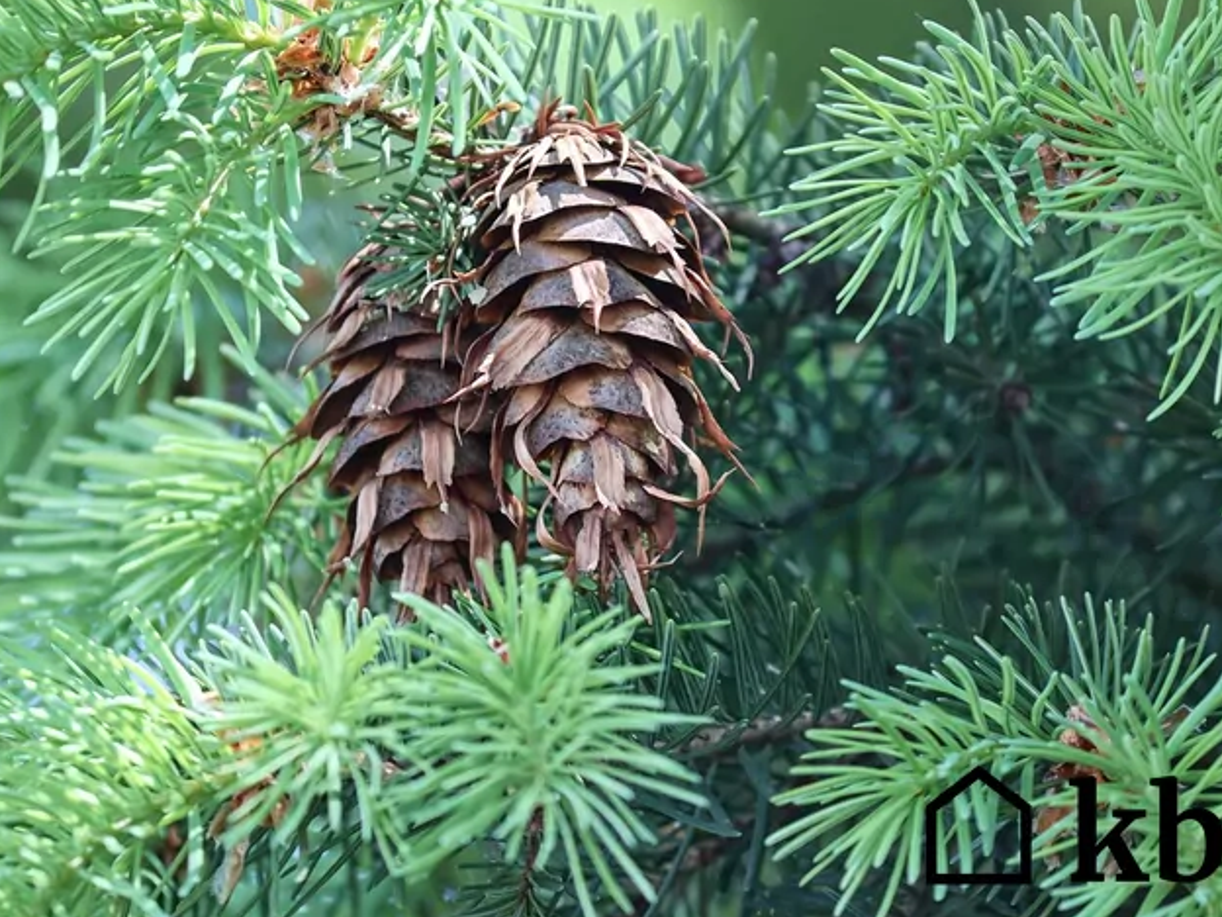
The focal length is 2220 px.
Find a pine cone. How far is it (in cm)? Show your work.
Position in the image: (594, 339)
Edges: (570, 116), (649, 618)
Span in the image = √((649 − 570)² + (618 − 116)²) = 508 px
Actual span ≈ 6.8 cm
Depth = focal length × actual span / span in the image = 2220 × 6.8 / 508 = 29.7 cm
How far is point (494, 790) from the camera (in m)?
0.259
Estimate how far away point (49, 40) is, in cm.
28.9
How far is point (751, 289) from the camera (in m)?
0.372
